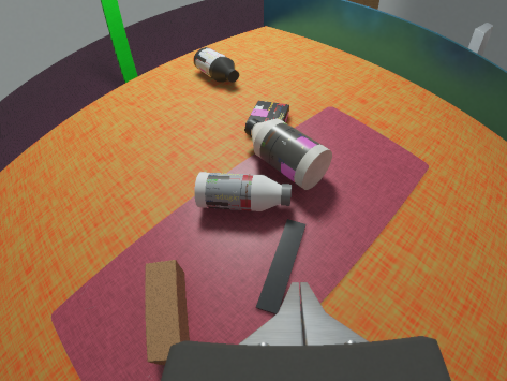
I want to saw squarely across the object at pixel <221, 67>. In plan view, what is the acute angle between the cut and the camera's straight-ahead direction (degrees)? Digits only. 54
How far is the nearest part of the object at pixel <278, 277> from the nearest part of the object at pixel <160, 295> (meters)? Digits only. 0.08
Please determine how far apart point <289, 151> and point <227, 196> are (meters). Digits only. 0.11
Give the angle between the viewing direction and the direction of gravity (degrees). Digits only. 39
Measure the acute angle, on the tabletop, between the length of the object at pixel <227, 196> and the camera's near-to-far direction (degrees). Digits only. 80
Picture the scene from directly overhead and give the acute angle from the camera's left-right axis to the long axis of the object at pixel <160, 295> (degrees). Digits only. 82
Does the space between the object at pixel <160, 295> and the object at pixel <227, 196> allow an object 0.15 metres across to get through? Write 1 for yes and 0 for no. 0
